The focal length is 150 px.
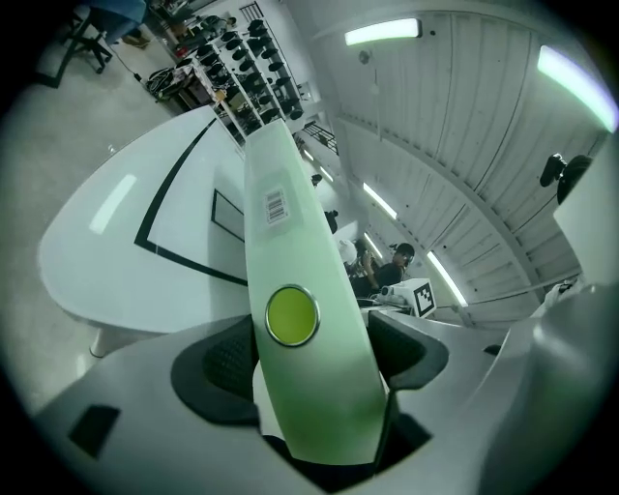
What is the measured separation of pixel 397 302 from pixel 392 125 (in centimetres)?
297.1

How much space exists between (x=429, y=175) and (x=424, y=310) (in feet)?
8.714

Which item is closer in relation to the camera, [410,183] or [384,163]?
[410,183]

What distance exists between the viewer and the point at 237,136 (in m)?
2.785

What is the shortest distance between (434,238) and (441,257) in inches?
18.24

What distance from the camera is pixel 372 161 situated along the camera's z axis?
3.160m

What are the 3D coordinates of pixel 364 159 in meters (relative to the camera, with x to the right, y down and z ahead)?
(1.407, -2.236, 3.449)

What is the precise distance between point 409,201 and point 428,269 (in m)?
1.819

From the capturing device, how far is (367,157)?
10.732 feet

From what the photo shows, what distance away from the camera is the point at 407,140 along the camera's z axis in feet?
6.032

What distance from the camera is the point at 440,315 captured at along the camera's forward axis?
10.443 feet

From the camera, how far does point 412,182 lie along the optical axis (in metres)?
2.323

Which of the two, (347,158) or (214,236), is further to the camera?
(347,158)

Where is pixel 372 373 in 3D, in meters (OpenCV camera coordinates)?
(0.031, 0.065, 0.055)

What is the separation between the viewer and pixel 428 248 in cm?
278.3

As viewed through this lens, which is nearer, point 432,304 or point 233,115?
point 432,304

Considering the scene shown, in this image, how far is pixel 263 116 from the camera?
2129mm

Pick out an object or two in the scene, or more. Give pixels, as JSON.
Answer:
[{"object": "barcode sticker", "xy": [276, 205]}]
